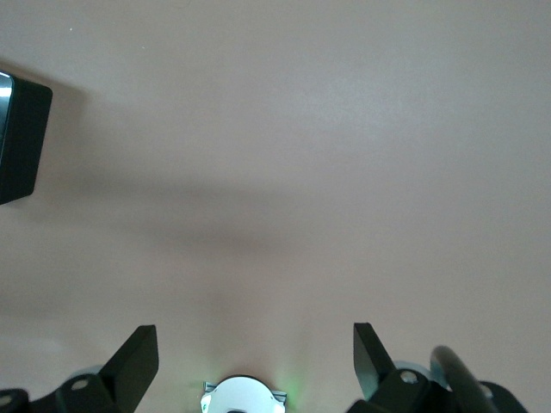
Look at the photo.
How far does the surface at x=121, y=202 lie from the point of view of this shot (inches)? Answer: 26.8in or so.
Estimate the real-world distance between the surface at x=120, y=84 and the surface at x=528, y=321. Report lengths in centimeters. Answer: Roughly 94.0cm.
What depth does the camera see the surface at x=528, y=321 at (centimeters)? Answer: Approximately 67.7cm.
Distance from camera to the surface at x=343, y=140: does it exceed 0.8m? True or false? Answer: False.
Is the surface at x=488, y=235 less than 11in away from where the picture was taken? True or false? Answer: False.
